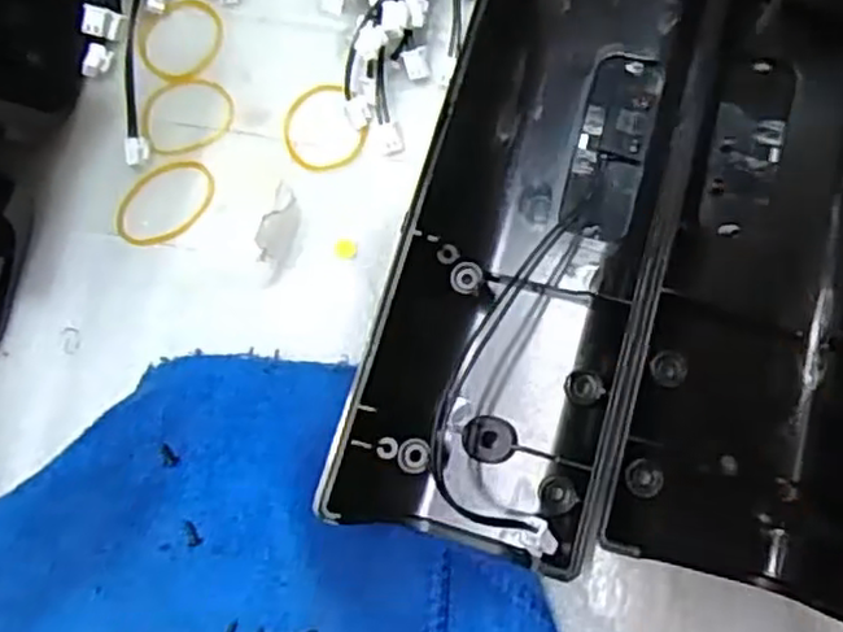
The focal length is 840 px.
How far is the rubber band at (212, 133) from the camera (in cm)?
28.2
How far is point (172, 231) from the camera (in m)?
0.270
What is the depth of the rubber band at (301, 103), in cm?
27.8
